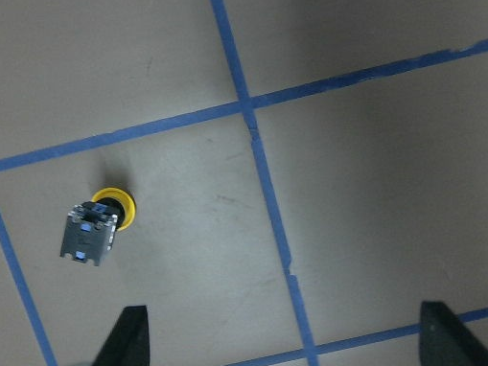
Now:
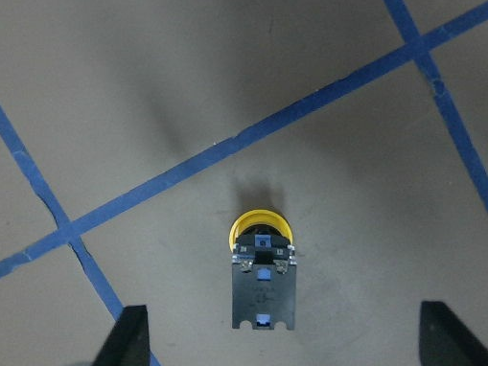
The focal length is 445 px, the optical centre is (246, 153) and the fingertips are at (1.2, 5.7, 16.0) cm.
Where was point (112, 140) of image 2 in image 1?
[24, 114]
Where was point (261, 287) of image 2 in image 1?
[82, 235]
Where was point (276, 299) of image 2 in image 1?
[91, 245]
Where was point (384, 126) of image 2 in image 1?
[213, 153]
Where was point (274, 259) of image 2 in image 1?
[98, 220]
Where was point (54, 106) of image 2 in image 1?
out of view
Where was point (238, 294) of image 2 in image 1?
[67, 236]
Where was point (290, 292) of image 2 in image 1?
[102, 243]
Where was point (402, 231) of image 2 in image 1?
[210, 227]
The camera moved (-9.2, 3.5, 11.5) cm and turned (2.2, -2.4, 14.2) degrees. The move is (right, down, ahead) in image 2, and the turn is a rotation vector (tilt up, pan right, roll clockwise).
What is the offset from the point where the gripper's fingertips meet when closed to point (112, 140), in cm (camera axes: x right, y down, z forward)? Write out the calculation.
Match in image 1: (24, 114)
Lens distortion: small
With the camera's turn undone = (24, 114) rotated by (-2.2, 2.4, -14.2) degrees = (46, 184)
Shift in x = 46 - 112 = -66 px
Pixels from centre = 46 - 246 = -200 px
Depth = (focal length * move right - pixels from centre * move ahead) / shift = (445 * (-9.2) - (-200) * 11.5) / (-66) = (-4094 - (-2300)) / (-66) = -1794 / (-66) = 27.2 cm
Right of the camera = (x - centre x) * depth / focal length = (112 - 246) * 27.2 / 445 = -8.2 cm
Down from the camera = (y - centre y) * depth / focal length = (140 - 153) * 27.2 / 445 = -0.8 cm
Offset = (right, down, depth) - fingertips = (-8.2, -0.8, 27.2) - (1.2, 5.7, 16.0) = (-9.4, -6.5, 11.2) cm
Between the fingers? no
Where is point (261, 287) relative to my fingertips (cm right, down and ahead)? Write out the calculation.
Match in image 1: (82, 235)
Lens distortion: small
With the camera's turn undone = (82, 235) rotated by (-2.2, 2.4, -14.2) degrees = (128, 287)
Shift in x = 128 - 261 = -133 px
Pixels from centre = 128 - 246 = -118 px
Depth = (focal length * move right - pixels from centre * move ahead) / shift = (445 * (-9.2) - (-118) * 11.5) / (-133) = (-4094 - (-1357)) / (-133) = -2737 / (-133) = 20.6 cm
Right of the camera = (x - centre x) * depth / focal length = (261 - 246) * 20.6 / 445 = 0.7 cm
Down from the camera = (y - centre y) * depth / focal length = (287 - 153) * 20.6 / 445 = 6.2 cm
Offset = (right, down, depth) - fingertips = (0.7, 6.2, 20.6) - (1.2, 5.7, 16.0) = (-0.5, 0.5, 4.6) cm
Between the fingers? no
